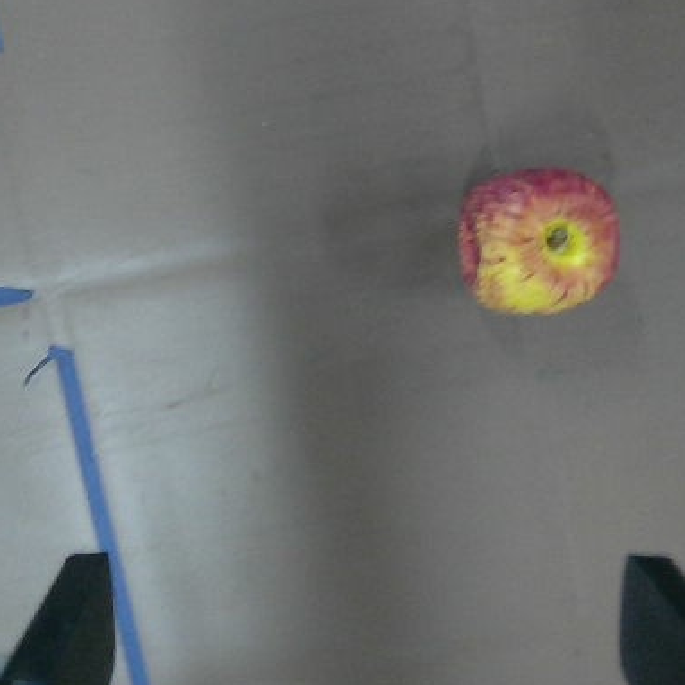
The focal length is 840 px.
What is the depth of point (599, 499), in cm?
46.5
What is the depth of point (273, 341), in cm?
45.9
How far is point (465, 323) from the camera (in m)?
0.454
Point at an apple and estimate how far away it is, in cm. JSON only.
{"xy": [537, 228], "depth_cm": 38.8}
